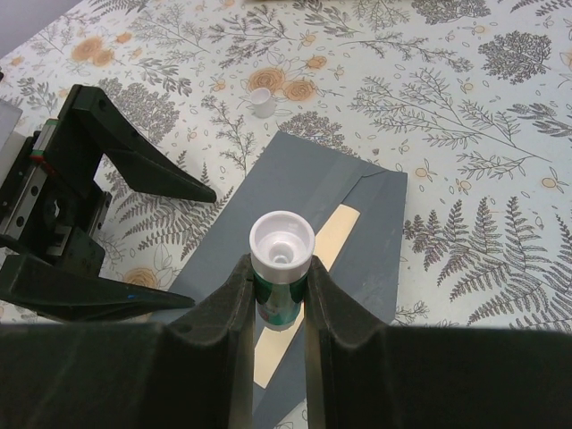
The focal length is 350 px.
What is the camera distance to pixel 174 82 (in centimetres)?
39.5

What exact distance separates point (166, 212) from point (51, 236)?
0.337 ft

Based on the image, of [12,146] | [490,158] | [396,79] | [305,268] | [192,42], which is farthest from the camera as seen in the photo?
[192,42]

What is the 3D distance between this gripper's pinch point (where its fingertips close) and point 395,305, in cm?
12.4

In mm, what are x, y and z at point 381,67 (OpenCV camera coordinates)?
(91, -145, 335)

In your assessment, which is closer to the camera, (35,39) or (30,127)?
(30,127)

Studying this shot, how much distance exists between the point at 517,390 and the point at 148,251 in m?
0.309

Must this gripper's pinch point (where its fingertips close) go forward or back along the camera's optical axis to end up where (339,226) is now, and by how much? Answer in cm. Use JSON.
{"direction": "forward", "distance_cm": 12.5}

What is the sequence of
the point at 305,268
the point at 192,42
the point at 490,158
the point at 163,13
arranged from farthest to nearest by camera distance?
1. the point at 163,13
2. the point at 192,42
3. the point at 490,158
4. the point at 305,268

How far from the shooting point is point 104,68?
17.26 inches

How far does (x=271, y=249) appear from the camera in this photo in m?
0.108

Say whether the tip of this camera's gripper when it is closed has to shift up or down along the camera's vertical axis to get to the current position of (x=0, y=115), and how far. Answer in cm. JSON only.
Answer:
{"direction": "up", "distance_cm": 6.5}

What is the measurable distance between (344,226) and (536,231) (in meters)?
0.132

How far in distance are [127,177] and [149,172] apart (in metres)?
0.027

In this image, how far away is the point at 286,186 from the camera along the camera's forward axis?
30.1cm

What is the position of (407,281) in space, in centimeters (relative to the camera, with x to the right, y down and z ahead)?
(8.6, 4.5, 24.6)

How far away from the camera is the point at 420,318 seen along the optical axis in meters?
0.234

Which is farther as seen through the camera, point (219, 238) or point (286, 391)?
point (219, 238)

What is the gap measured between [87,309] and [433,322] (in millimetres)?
229

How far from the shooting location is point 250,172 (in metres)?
0.317

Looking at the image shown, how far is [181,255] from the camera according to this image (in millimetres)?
297

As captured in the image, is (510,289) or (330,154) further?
(330,154)

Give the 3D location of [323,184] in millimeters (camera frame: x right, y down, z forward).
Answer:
(31, -28, 294)

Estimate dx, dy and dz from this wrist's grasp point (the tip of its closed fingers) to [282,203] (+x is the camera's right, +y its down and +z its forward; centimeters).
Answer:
(-0.2, -3.2, 14.6)

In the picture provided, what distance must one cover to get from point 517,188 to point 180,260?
0.269 metres

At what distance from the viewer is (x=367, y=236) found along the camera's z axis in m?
0.266

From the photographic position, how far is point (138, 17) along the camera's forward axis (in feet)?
1.547
